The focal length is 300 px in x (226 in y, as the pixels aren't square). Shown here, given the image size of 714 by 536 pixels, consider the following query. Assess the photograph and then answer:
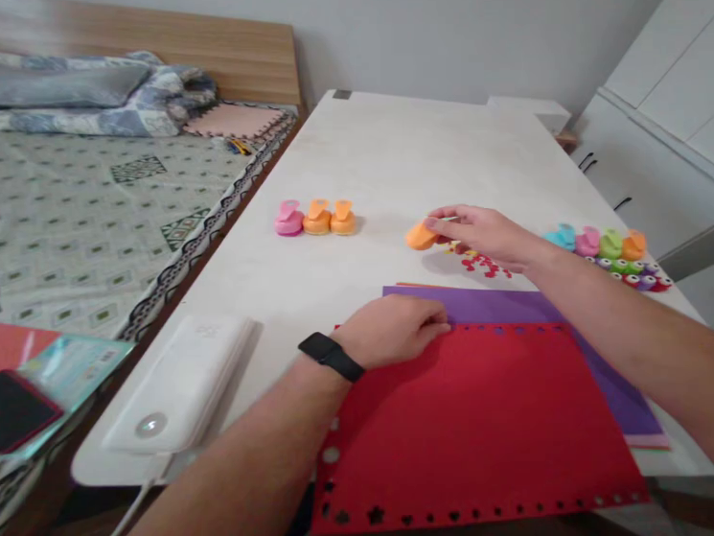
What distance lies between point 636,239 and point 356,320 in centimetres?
48.9

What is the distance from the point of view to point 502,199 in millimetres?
537

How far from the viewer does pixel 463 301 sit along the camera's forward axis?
0.402m

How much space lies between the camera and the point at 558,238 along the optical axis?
1.419 feet

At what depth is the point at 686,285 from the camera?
2.006 feet

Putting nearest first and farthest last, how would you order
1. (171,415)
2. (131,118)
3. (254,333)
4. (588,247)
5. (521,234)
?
1. (521,234)
2. (171,415)
3. (254,333)
4. (588,247)
5. (131,118)

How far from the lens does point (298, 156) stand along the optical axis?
0.629 metres

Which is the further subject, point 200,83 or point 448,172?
point 200,83

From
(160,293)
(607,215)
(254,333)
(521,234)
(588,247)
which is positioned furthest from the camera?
(160,293)

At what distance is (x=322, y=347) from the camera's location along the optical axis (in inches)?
11.06

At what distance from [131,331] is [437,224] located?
72.4cm

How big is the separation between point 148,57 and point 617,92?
207.8 cm

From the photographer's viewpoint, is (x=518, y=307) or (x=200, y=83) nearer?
(x=518, y=307)

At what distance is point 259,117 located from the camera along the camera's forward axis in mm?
1311

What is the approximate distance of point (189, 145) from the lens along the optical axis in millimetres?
1216

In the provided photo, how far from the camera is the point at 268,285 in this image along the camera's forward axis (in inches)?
17.15

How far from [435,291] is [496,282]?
9.6 cm

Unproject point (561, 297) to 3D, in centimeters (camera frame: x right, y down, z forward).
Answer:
(20.5, 4.1, 27.3)

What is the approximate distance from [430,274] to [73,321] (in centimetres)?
79.6

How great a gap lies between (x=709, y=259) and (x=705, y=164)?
42.6cm

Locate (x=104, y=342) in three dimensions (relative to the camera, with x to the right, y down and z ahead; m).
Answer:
(-0.492, 0.188, 0.729)

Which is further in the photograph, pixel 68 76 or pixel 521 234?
pixel 68 76

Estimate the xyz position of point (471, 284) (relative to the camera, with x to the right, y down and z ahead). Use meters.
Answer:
(0.167, 0.031, 0.418)
